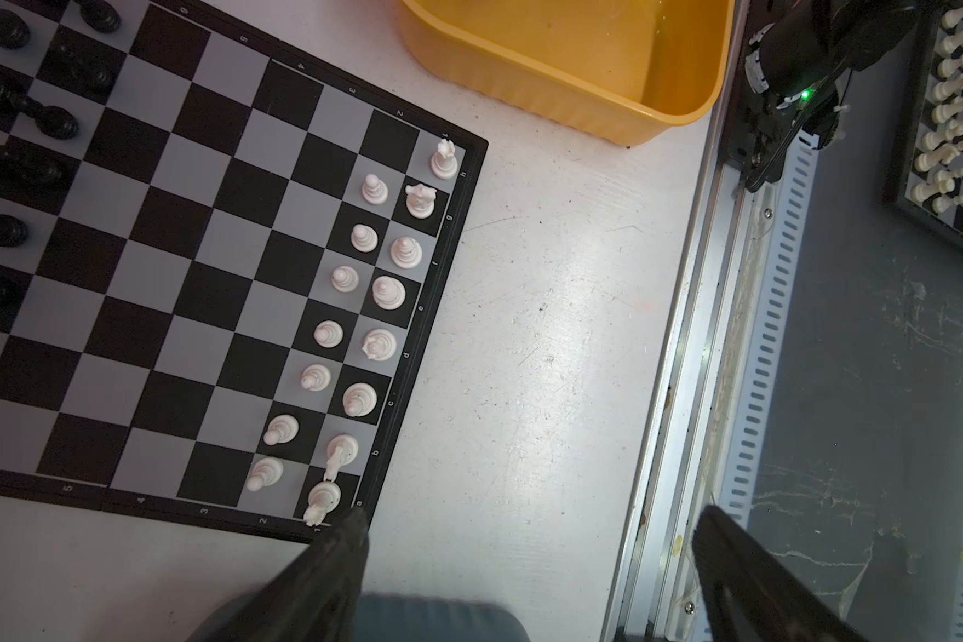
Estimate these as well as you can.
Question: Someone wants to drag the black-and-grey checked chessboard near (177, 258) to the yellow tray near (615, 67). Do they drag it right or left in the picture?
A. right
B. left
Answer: A

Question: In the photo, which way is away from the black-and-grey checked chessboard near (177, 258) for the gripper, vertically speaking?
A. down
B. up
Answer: A

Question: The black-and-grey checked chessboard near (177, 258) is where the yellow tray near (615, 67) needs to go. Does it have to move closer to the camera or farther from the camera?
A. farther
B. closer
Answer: B

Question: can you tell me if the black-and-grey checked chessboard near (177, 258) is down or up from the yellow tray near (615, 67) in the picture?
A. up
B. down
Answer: B

